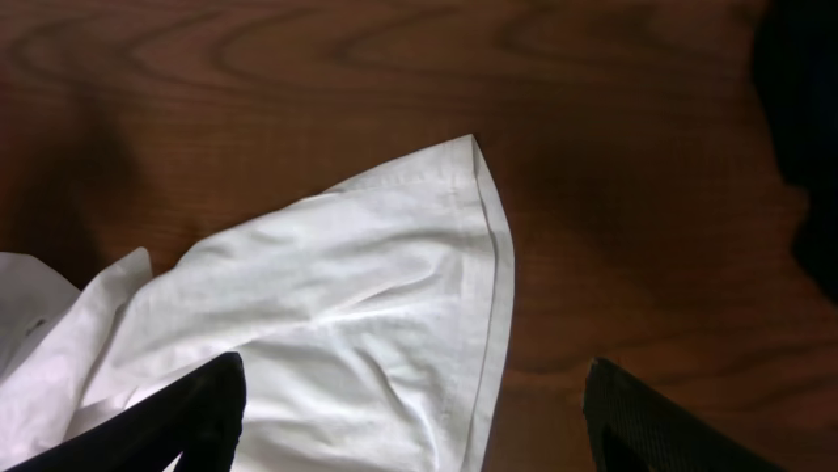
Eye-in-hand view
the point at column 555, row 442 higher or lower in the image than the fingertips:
Lower.
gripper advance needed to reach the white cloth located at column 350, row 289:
18.3 cm.
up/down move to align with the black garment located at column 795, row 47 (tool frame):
6.7 cm up.
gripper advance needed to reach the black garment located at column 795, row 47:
22.9 cm.
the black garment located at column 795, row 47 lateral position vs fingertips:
24.5 cm to the right.
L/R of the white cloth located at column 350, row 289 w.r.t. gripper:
Left.
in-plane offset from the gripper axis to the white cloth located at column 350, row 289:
4.7 cm to the left; 8.8 cm down.
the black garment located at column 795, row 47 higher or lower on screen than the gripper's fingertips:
Higher.
